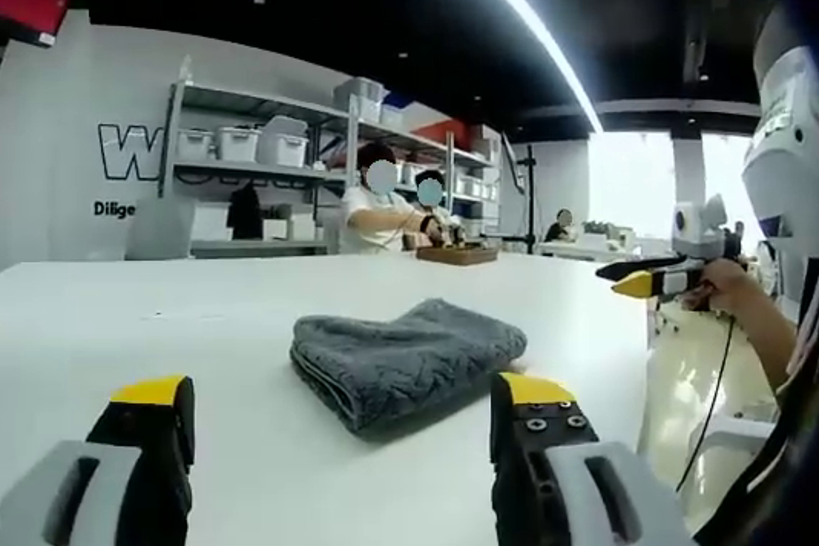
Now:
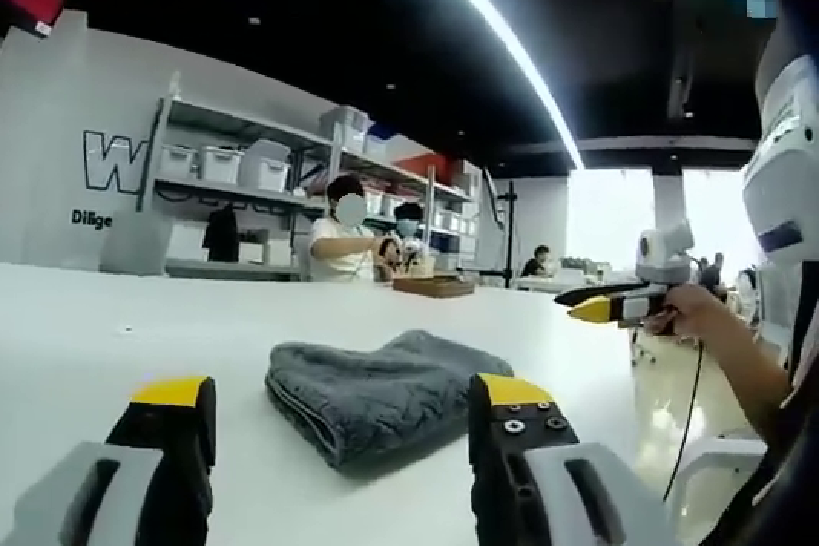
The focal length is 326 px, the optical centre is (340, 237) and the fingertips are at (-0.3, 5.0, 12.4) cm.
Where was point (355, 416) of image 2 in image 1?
[370, 383]
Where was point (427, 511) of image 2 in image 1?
[440, 477]
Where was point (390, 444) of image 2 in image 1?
[403, 409]
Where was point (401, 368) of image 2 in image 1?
[414, 337]
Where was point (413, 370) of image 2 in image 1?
[426, 338]
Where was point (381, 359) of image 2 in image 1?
[397, 329]
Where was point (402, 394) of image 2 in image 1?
[415, 362]
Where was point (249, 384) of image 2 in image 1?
[274, 356]
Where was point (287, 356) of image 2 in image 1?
[309, 329]
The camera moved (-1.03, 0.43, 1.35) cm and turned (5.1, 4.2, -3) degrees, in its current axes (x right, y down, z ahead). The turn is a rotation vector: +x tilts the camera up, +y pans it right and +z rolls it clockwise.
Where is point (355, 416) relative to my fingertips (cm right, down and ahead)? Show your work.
Same point in image 1: (370, 383)
Lens distortion: significant, but it mostly cancels in the depth
Without the rotation = (370, 383) rotated by (-5.1, -4.2, 3) degrees = (338, 420)
Shift in x = 338 - 355 = -17 px
Pixels from centre = 338 - 340 = -2 px
Depth = (focal length * move right - pixels from centre * move ahead) / shift = (326 * (-1.03) - (-2) * 1.35) / (-17) = (-335.78 - (-2.7)) / (-17) = -333.08 / (-17) = 19.6 cm
Right of the camera ~ 1.0 cm
Down from the camera ~ 12.0 cm
From the fingertips = (right, down, depth) - fingertips = (1.0, 12.0, 19.6) - (-0.3, 5.0, 12.4) = (1.3, 7.0, 7.2) cm
If I closed now, would that point be between the fingertips? no
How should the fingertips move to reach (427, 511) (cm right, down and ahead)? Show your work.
Same point in image 1: (440, 477)
Lens distortion: too large to triangulate
Depth by eye ~ 14.9 cm
Right of the camera ~ 5.6 cm
Down from the camera ~ 17.7 cm
From the fingertips = (right, down, depth) - fingertips = (5.6, 17.7, 14.9) - (-0.3, 5.0, 12.4) = (5.9, 12.7, 2.5) cm
If I closed now, would that point be between the fingertips? no
